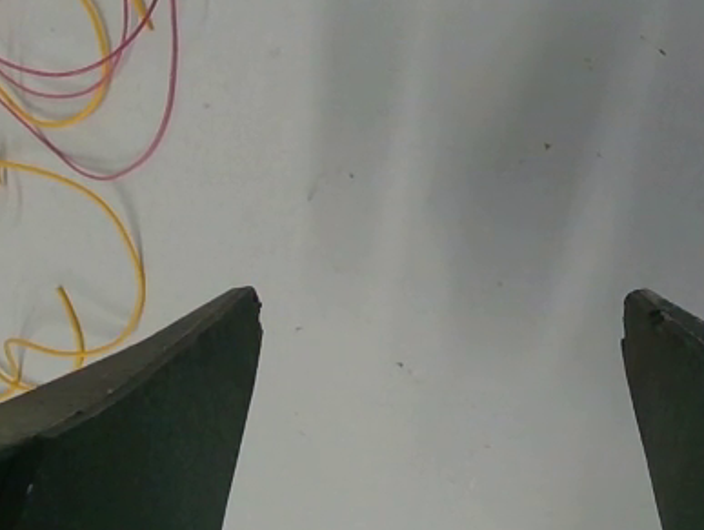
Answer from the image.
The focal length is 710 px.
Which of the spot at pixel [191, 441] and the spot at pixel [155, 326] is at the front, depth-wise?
The spot at pixel [191, 441] is closer.
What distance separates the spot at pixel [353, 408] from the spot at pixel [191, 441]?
Roughly 13.9 cm.
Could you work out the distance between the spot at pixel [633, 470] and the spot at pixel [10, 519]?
About 18.0 cm apart.
